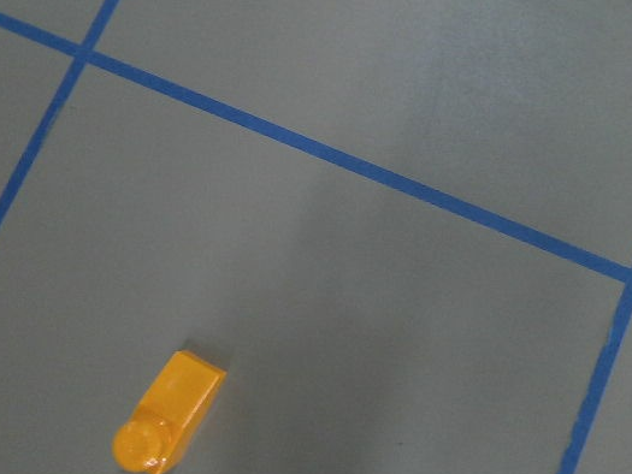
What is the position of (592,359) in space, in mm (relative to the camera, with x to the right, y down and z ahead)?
(166, 73, 328)

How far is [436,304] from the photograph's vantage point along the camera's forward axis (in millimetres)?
342

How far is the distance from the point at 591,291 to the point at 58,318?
0.337m

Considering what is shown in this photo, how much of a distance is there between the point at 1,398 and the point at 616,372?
0.383m

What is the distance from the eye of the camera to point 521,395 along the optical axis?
1.080ft

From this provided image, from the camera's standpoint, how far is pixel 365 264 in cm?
35.0

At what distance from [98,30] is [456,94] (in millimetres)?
250

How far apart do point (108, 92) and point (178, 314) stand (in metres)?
0.160

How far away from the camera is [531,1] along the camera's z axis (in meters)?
0.363

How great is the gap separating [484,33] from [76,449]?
37.4cm

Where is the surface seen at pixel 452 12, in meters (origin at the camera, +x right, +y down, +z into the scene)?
(0.091, -0.150, 0.368)

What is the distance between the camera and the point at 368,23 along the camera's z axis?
37.3 cm

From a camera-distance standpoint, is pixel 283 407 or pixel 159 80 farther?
pixel 159 80

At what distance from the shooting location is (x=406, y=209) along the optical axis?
35.2 centimetres

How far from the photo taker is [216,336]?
1.160 ft

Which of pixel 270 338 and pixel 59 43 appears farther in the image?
pixel 59 43

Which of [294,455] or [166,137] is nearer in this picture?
[294,455]

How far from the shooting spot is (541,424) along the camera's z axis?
326mm

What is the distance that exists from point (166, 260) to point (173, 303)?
0.029 m

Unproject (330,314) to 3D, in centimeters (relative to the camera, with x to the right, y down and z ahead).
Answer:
(0.9, 4.9, 34.8)

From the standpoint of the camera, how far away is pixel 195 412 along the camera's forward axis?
0.314 m
